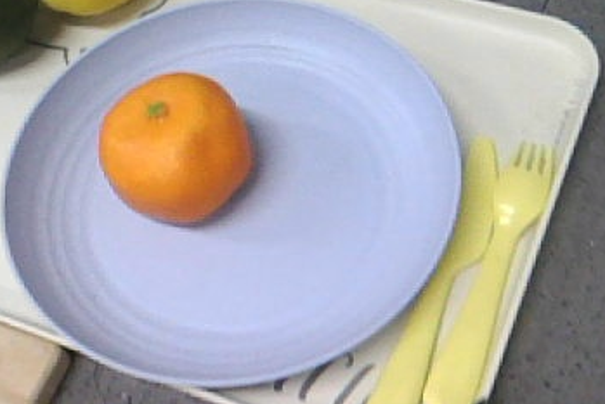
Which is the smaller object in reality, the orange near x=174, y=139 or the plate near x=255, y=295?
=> The orange
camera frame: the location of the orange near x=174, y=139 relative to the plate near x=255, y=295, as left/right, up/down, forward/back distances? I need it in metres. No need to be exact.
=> Left by 0.04 m, up by 0.07 m and back by 0.03 m
